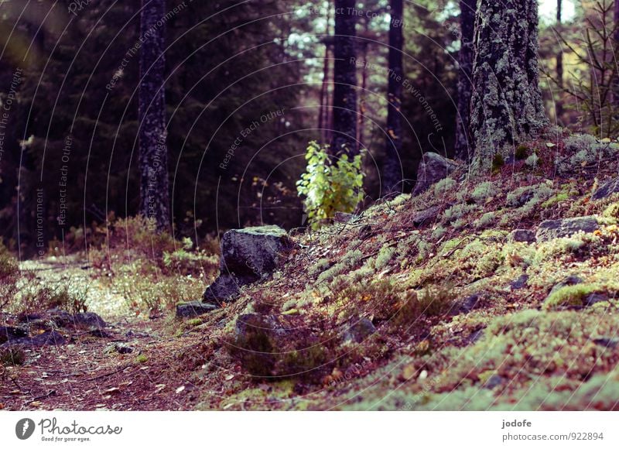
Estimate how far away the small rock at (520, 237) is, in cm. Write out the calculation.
Edges: (508, 236), (535, 238)
Physical size ≈ 29.1 cm
Size in pixels = √((535 - 508)² + (238 - 236)²) = 27 px
Focal length ≈ 600 px
Depth = focal length × physical size / size in pixels = 600 × 29.1 / 27 = 646.7 cm
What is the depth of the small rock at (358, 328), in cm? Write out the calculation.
Edges: (343, 341), (371, 321)
Physical size ≈ 30.7 cm
Size in pixels = √((371 - 343)² + (341 - 321)²) = 34 px
Depth = focal length × physical size / size in pixels = 600 × 30.7 / 34 = 541.8 cm
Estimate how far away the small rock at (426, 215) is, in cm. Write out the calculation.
Edges: (411, 221), (440, 211)
Physical size ≈ 39.2 cm
Size in pixels = √((440 - 411)² + (221 - 211)²) = 31 px
Depth = focal length × physical size / size in pixels = 600 × 39.2 / 31 = 758.7 cm
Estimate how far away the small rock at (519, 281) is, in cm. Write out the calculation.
Edges: (510, 289), (528, 276)
Physical size ≈ 20.7 cm
Size in pixels = √((528 - 510)² + (289 - 276)²) = 22 px
Depth = focal length × physical size / size in pixels = 600 × 20.7 / 22 = 564.5 cm
